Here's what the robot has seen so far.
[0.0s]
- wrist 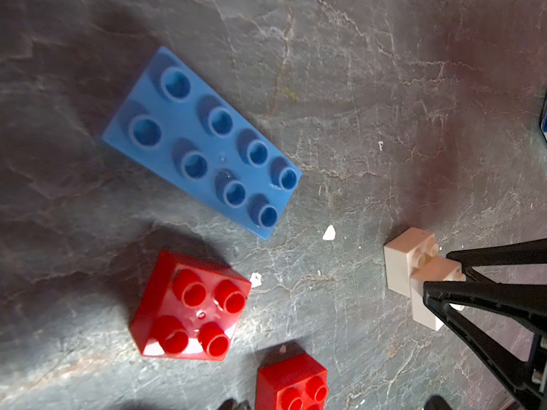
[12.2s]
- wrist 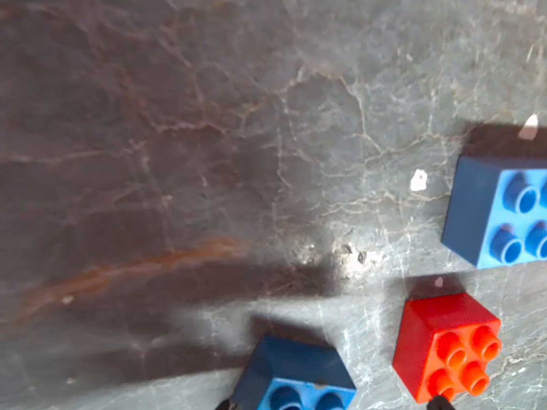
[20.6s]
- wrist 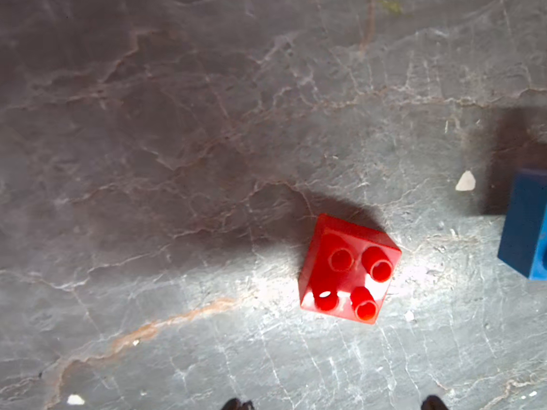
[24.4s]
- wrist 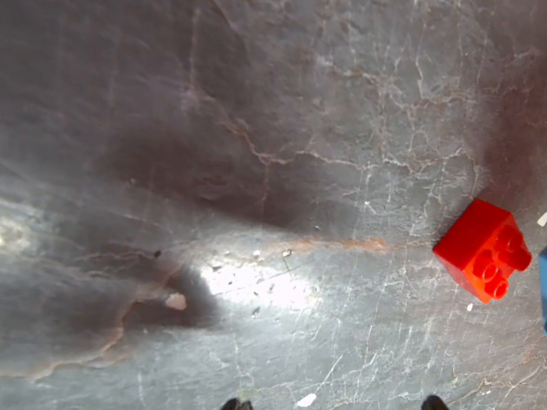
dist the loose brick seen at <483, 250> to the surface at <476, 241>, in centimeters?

Best guess: 0.4 cm.

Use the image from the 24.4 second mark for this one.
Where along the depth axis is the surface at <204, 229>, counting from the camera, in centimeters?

The depth is 10.5 cm.

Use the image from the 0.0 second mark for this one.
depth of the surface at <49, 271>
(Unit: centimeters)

11.7 cm, roughly.

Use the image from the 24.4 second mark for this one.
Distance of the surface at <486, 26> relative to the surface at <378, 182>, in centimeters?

roughly 6.6 cm

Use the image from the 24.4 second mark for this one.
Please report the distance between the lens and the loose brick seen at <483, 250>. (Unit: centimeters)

About 12.3 cm from the camera.

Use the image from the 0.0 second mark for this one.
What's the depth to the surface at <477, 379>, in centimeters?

About 33.8 cm.

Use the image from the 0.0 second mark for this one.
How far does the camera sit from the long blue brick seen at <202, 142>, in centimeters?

It's about 11.7 cm away.

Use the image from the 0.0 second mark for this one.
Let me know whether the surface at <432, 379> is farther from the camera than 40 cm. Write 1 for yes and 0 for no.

0

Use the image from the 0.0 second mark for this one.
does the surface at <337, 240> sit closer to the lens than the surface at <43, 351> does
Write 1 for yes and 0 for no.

0

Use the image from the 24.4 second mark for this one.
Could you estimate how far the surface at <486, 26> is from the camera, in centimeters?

Close to 11.2 cm.

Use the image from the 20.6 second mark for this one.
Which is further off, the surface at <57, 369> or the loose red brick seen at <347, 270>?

I think the surface at <57, 369>.

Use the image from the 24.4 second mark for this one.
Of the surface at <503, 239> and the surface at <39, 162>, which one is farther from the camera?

I'd go with the surface at <503, 239>.

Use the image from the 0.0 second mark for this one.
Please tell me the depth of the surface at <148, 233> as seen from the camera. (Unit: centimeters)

About 13.1 cm.

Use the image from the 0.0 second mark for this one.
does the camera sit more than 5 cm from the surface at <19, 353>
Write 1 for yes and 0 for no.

1

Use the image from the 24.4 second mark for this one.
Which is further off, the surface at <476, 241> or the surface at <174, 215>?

It's the surface at <476, 241>.

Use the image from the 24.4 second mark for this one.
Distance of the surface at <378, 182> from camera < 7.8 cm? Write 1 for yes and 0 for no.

0

